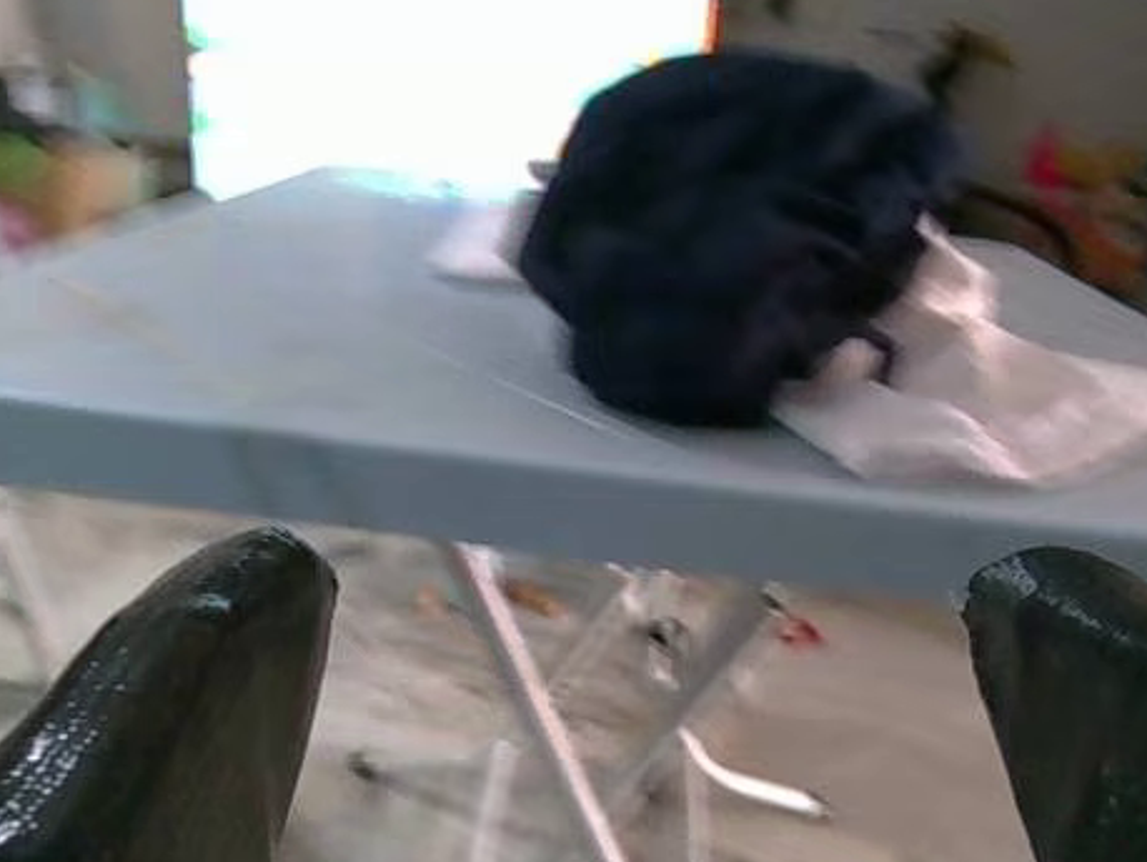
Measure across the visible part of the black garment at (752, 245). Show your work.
Physical span ≈ 15.2 cm
Opposite edges: (563, 157), (885, 307)
Span in pixels = sqrt((885 - 563)^2 + (307 - 157)^2) = 355 px
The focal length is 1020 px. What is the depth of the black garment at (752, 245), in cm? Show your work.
Distance from the camera = focal length * physical span / span in pixels = 1020 * 15.2 / 355 = 43.7 cm
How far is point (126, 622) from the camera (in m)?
0.074
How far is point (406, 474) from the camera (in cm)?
39.4
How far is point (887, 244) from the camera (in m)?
0.412
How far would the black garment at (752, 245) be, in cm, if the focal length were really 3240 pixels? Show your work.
Distance from the camera = focal length * physical span / span in pixels = 3240 * 15.2 / 355 = 138.7 cm
